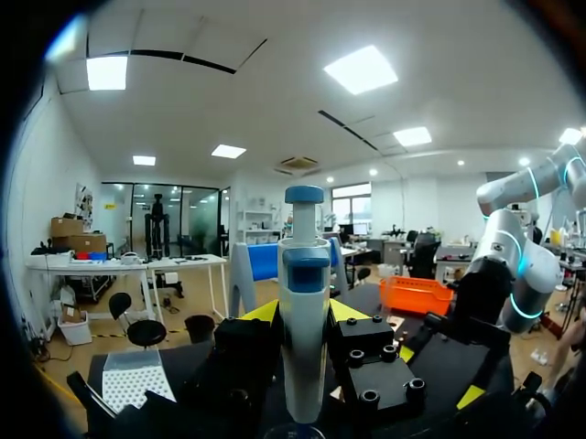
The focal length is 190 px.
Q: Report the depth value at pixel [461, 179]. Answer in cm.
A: 372.4 cm
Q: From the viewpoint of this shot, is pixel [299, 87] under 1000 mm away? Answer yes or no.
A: no
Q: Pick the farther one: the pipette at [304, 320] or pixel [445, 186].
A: pixel [445, 186]
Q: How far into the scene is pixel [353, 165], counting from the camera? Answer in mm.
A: 4356 mm
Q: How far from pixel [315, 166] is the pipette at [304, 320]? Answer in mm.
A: 4920 mm
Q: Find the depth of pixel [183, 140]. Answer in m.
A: 2.803 m
